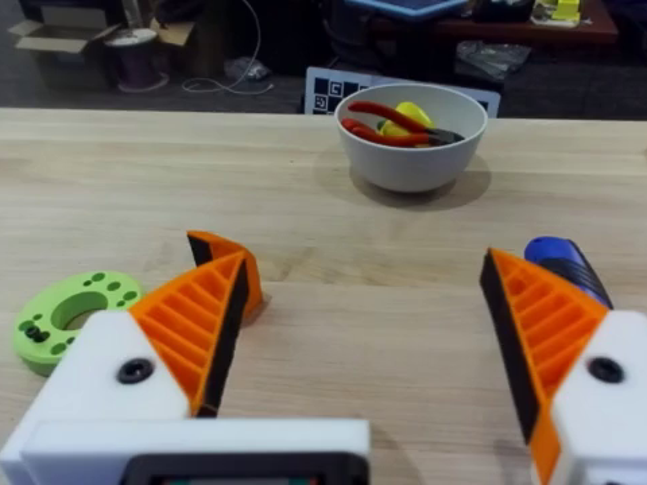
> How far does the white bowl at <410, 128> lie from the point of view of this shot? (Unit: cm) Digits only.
49.0
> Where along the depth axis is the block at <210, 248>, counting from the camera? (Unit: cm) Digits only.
32.2
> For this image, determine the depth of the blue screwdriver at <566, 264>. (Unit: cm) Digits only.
35.4
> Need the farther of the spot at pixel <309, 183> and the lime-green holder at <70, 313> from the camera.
spot at pixel <309, 183>
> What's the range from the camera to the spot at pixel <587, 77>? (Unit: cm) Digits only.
289.1
